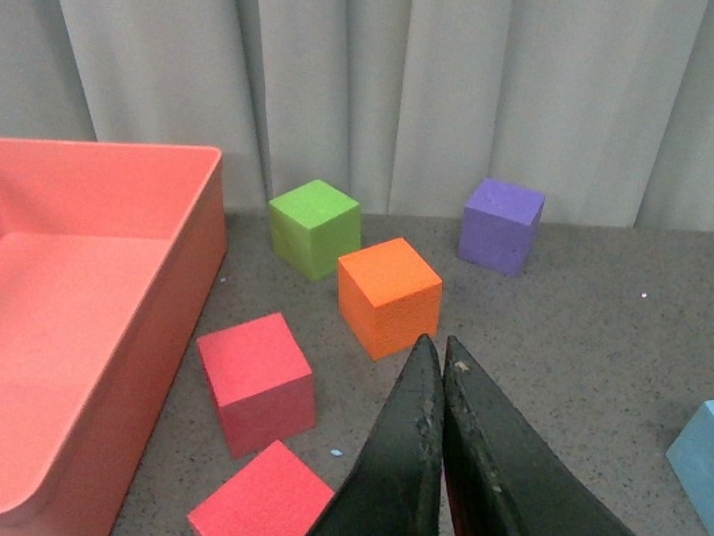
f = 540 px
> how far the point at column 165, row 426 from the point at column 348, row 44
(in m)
0.35 m.
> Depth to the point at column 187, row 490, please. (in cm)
34 cm.
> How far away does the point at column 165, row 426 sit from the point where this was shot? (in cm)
38 cm.
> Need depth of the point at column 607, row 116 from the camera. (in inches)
19 in.
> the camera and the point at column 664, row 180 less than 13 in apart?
Nope.
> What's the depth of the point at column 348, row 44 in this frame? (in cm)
49 cm.
